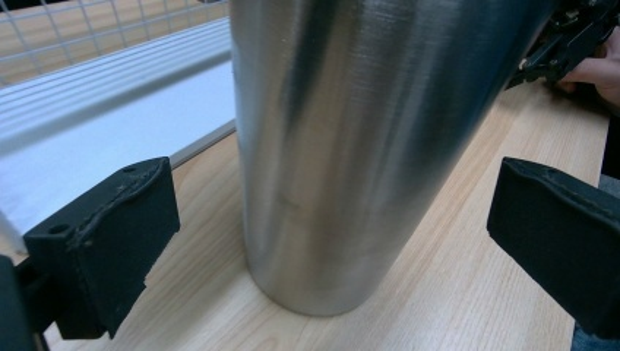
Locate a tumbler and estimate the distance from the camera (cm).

[366, 146], 9.1 centimeters

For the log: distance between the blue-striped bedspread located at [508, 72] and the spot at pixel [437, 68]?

Not found

